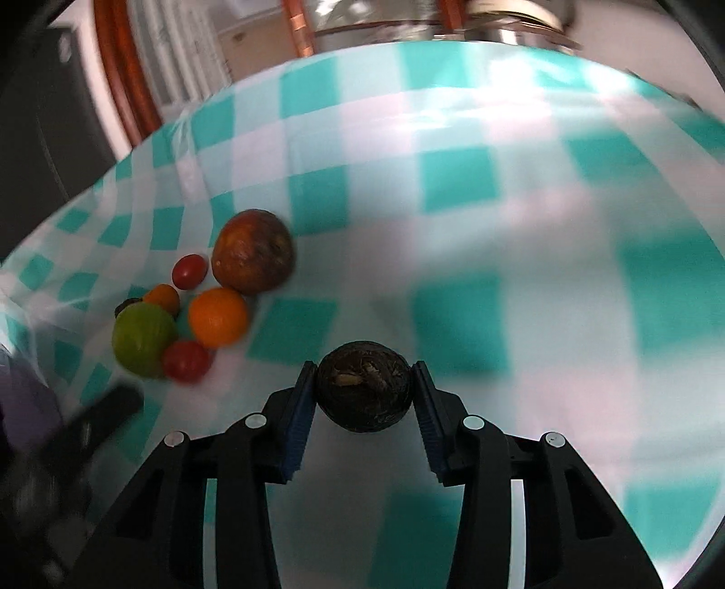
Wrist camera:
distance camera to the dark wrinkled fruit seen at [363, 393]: 10.3 centimeters
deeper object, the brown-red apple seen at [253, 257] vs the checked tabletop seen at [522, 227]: the brown-red apple
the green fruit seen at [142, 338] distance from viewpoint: 14.7 centimeters
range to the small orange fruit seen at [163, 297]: 20.8 centimeters
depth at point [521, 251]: 12.1 centimeters
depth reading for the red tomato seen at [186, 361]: 15.3 centimeters
